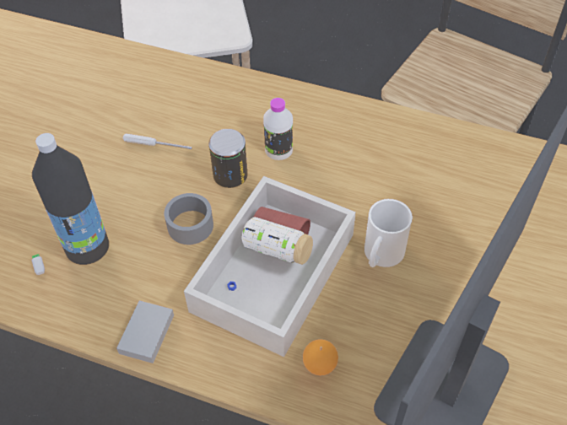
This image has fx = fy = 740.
The range from the camera to the mug at [384, 242] is one hundred thirty-six centimetres.
In the depth comparison of the spot at [49, 36] and the box at [145, 331], the closer one is the box at [145, 331].
The scene depth at the monitor at [488, 358] is one hundred thirty centimetres.
In this image, the depth of the spot at [338, 219] is roughly one hundred forty-four centimetres.
The photo places the spot at [334, 390] at a depth of one hundred twenty-eight centimetres.
The spot at [279, 301] sits one hundred thirty-eight centimetres from the camera.
The range from the camera to the spot at [1, 265] is one hundred forty-four centimetres.
